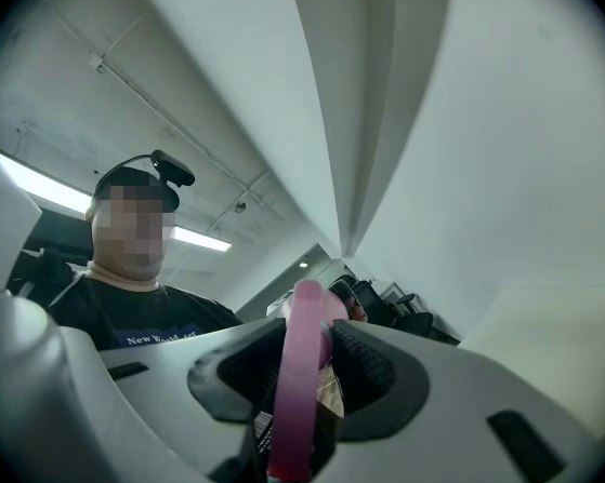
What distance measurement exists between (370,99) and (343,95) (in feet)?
0.365

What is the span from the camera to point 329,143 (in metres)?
0.432

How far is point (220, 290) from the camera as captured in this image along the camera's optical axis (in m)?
4.139

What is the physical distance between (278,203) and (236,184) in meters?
1.009

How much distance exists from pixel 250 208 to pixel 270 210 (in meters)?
0.544

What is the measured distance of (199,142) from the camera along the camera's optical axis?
1.473 m

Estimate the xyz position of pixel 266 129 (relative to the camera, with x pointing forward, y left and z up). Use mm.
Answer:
(806, 205, 634)

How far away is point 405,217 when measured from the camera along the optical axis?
67.6 centimetres

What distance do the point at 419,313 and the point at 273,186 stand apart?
9.194 ft

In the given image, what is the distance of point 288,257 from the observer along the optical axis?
148.56 inches

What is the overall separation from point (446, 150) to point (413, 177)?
0.176 metres

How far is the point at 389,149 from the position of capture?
464 mm

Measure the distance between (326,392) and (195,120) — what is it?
3.704 metres

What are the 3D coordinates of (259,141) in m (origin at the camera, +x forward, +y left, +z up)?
(1.246, 0.374, 0.858)

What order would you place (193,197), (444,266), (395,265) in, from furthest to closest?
1. (193,197)
2. (395,265)
3. (444,266)

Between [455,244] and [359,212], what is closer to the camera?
[455,244]

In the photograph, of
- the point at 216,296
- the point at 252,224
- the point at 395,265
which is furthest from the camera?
the point at 216,296

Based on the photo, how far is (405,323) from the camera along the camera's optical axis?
125.2 cm

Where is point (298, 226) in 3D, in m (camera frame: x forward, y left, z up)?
(3.854, 0.103, 0.361)

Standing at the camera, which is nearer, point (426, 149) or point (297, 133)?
point (426, 149)

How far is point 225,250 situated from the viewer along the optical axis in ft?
9.365

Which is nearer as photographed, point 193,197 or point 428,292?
point 428,292

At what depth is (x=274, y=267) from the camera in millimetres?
3821
